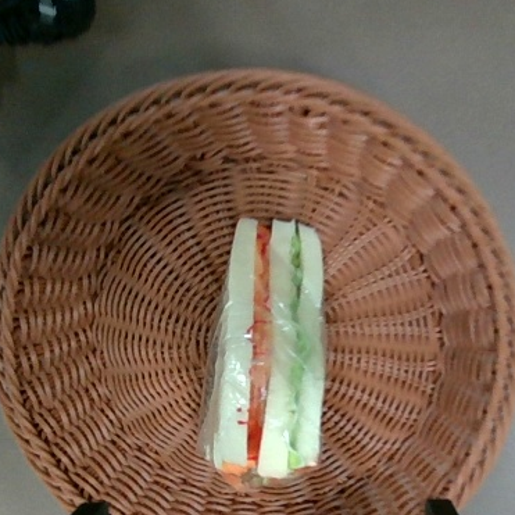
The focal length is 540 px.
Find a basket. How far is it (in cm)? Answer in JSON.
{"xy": [70, 338], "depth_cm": 32.8}
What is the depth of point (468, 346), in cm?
31.0
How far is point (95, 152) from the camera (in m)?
0.277
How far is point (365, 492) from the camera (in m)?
0.343
